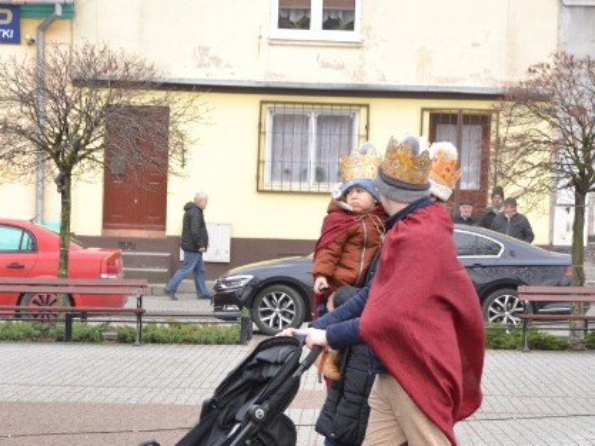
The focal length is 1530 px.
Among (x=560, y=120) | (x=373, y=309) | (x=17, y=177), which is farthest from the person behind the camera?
(x=17, y=177)

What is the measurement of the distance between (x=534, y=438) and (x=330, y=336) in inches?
207

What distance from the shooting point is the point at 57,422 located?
11.6 metres

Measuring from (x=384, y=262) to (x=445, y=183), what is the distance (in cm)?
58

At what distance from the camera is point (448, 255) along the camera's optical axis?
21.2 ft

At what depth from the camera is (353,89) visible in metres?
28.0

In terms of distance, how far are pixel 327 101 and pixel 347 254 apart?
68.3ft

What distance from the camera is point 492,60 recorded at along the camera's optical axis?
27.7 meters

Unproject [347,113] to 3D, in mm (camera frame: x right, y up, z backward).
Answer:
(918, 2018, -28346)

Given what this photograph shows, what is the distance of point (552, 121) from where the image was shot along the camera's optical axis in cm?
1929

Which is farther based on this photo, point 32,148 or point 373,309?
point 32,148

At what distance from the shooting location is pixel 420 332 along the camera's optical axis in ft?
20.8

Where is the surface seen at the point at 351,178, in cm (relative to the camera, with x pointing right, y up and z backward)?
(28, 23, -786)

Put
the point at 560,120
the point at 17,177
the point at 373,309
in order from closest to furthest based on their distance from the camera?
1. the point at 373,309
2. the point at 560,120
3. the point at 17,177

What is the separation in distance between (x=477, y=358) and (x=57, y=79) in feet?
47.9

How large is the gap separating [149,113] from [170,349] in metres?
5.47

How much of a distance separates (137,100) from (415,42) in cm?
690

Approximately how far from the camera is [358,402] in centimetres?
670

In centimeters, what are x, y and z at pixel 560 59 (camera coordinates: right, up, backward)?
(354, 221, -2085)

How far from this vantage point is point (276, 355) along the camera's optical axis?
21.3 ft

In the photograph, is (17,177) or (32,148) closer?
(32,148)

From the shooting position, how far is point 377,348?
6355 mm

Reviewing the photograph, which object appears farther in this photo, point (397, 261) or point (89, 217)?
point (89, 217)
